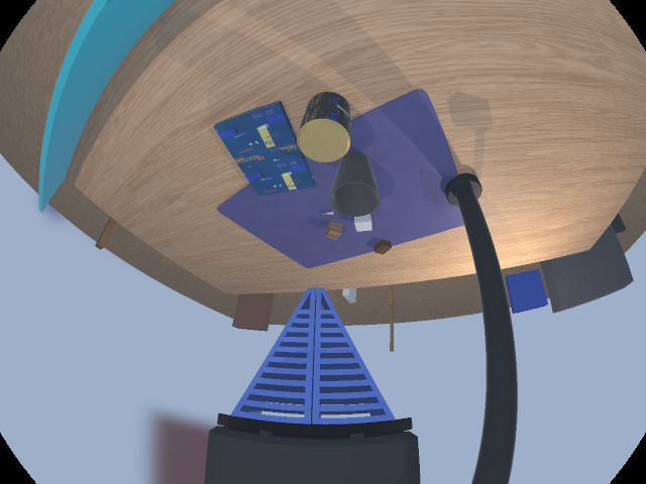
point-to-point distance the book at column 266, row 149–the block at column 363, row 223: 11.3 inches.
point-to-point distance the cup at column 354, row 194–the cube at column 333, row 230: 6.8 inches.
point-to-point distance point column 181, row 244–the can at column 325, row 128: 32.0 inches.
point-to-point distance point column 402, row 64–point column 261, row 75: 8.8 inches.
